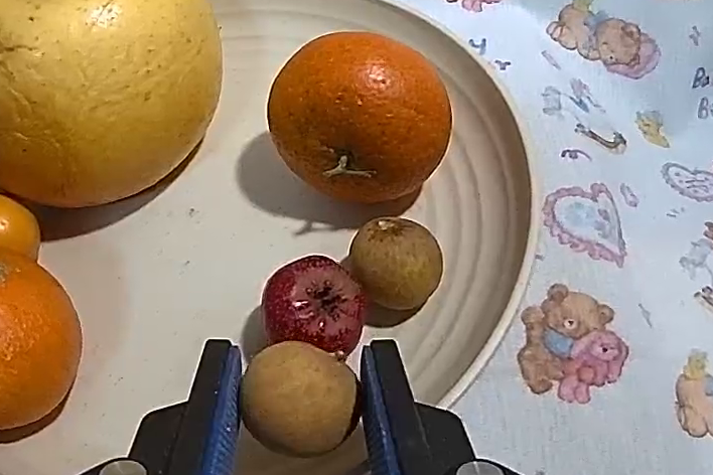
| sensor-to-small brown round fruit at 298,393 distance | 10.6 cm |
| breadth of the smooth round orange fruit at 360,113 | 4.9 cm |
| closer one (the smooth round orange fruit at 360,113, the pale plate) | The smooth round orange fruit |
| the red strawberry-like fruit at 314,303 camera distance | 14.2 cm |
